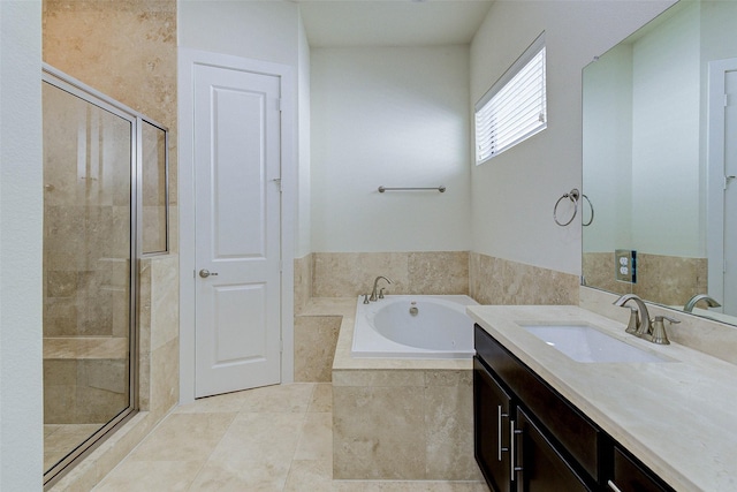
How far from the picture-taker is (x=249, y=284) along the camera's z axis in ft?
8.29

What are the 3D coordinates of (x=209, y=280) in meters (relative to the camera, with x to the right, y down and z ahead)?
(-1.11, 0.24, 2.42)

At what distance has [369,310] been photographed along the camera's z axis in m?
2.69

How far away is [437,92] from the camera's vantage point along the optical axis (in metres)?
3.22

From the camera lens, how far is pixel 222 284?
96.5 inches

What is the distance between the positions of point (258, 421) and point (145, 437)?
609 mm

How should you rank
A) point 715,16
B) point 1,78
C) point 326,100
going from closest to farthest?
point 1,78, point 715,16, point 326,100

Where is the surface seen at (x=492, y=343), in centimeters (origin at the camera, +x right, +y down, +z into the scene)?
(47, 38, 134)

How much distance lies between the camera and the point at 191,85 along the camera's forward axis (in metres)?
2.36

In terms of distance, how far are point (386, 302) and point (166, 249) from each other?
1.68 metres

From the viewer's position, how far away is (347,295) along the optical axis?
3205 mm

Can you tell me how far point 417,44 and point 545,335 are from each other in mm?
2859

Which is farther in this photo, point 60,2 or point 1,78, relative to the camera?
point 60,2

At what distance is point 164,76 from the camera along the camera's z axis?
2318mm

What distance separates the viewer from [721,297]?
954 mm

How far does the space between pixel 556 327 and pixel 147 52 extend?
2.88m

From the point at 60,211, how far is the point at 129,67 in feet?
3.87

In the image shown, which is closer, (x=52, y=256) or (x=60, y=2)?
(x=52, y=256)

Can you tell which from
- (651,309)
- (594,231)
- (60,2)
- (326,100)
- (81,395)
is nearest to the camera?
(651,309)

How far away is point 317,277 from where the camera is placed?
3.22 m

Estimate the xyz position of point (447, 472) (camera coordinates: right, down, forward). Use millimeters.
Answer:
(368, 1059, 1626)

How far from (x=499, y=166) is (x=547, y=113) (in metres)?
0.69
